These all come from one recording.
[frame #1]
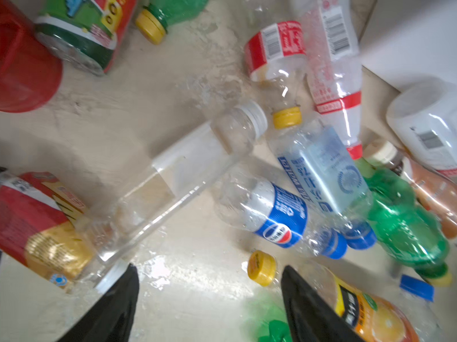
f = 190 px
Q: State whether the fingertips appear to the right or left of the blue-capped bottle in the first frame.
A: left
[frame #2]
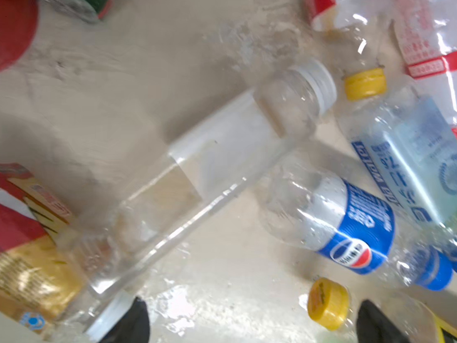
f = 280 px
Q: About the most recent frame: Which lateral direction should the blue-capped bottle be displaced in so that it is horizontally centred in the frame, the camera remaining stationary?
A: left
